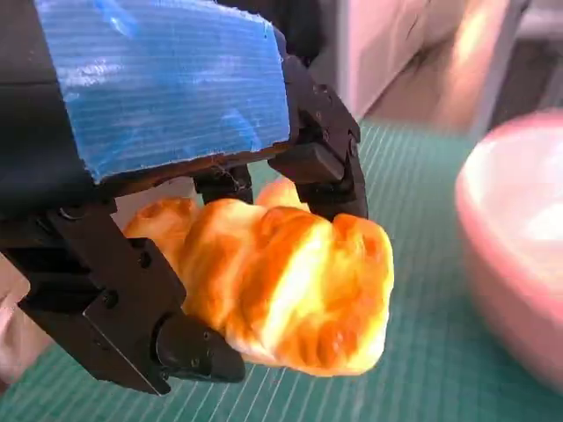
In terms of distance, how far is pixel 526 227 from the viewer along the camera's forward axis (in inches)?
9.81

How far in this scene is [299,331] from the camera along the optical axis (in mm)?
102

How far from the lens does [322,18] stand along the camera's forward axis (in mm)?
1175

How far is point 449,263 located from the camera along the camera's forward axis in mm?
268

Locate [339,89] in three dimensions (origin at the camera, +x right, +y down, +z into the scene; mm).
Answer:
(264, -550, 1526)

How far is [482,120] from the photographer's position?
1.30 m

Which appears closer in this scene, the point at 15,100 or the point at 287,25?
the point at 15,100

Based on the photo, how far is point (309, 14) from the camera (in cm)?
110.5

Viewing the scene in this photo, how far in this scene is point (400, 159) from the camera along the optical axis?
1.241 feet

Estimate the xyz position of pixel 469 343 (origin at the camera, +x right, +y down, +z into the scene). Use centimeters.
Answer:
(12.1, 8.3, 21.9)

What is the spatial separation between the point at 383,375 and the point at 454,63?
240.1cm

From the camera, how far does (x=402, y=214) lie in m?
0.32

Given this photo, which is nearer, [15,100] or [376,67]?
[15,100]

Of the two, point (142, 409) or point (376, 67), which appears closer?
point (142, 409)

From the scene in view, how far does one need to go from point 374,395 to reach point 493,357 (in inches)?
3.10

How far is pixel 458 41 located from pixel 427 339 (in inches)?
108.98

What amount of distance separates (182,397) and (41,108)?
0.674 ft
